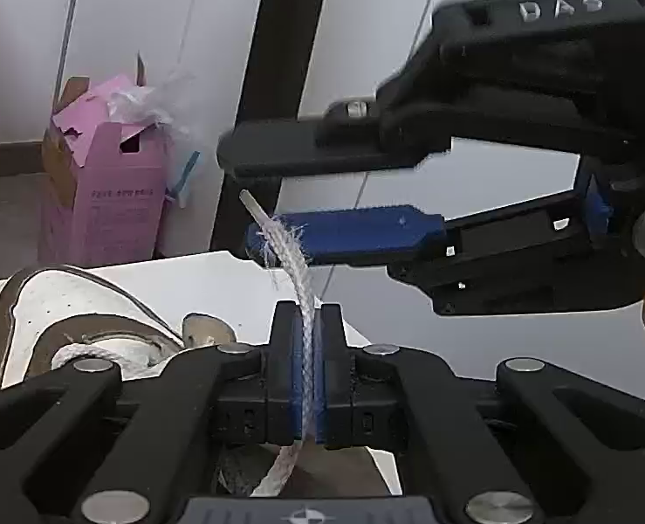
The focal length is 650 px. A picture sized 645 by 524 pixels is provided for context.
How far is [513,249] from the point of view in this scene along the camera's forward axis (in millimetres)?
196

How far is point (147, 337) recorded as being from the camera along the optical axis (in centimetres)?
23.8

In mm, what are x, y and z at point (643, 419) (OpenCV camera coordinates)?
(43, 23, 79)

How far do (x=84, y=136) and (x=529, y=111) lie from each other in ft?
2.541

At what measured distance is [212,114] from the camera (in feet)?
2.709

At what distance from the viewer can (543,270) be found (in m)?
0.202

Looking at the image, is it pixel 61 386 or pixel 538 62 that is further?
pixel 538 62

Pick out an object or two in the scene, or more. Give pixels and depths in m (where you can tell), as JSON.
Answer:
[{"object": "white braided lace", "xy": [296, 276]}, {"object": "brown-and-white leather sneaker", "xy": [70, 330], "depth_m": 0.227}]

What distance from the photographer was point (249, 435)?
102mm

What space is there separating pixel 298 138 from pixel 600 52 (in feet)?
0.266

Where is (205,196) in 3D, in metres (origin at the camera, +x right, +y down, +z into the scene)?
(-0.157, -0.087, 0.867)

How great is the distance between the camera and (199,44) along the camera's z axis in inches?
32.31

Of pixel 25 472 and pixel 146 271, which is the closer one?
pixel 25 472

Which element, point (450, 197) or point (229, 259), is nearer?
point (229, 259)

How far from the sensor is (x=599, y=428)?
0.083 m

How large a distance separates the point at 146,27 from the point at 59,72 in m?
0.315

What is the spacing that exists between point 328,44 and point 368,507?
2.160ft

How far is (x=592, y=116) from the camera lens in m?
0.157
